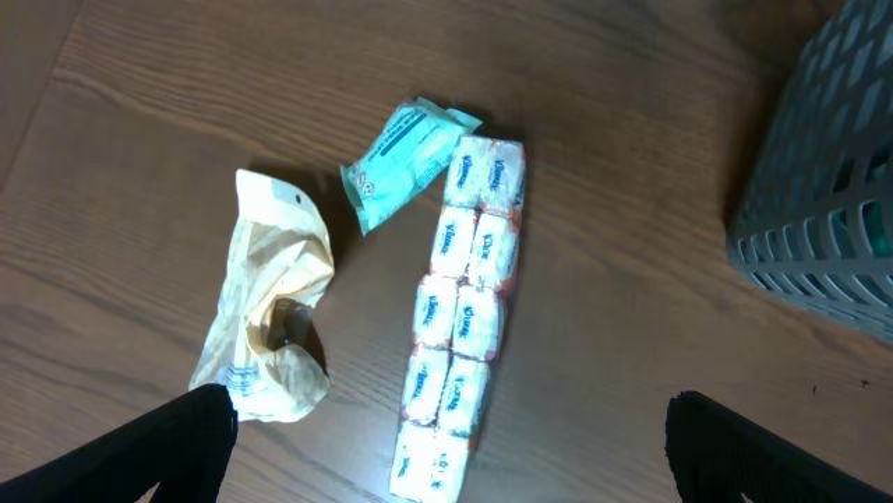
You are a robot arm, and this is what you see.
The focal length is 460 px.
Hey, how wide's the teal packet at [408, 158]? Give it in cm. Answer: The teal packet at [408, 158]: about 5.6 cm.
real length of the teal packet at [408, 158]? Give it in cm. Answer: I'd say 11.4 cm.
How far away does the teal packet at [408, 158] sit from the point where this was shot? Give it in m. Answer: Maybe 0.371 m.
